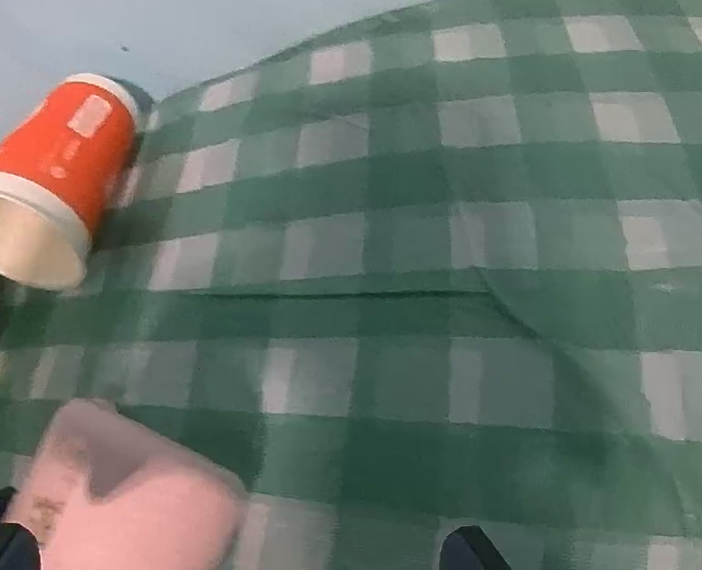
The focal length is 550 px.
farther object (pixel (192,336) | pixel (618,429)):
pixel (192,336)
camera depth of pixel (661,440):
14.9 cm
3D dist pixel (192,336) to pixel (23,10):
22.4 cm
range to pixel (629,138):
20.4 cm
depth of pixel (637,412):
15.6 cm
